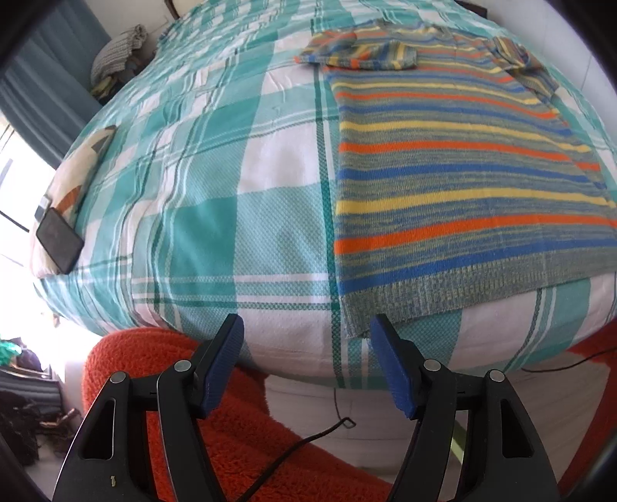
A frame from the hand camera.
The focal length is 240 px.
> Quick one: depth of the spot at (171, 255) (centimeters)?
20.1
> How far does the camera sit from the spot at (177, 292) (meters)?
0.194
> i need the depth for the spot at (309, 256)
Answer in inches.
6.8
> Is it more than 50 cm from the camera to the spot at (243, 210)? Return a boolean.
false
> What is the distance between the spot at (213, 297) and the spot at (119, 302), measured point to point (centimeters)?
14.9
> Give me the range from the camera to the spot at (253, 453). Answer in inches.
4.0
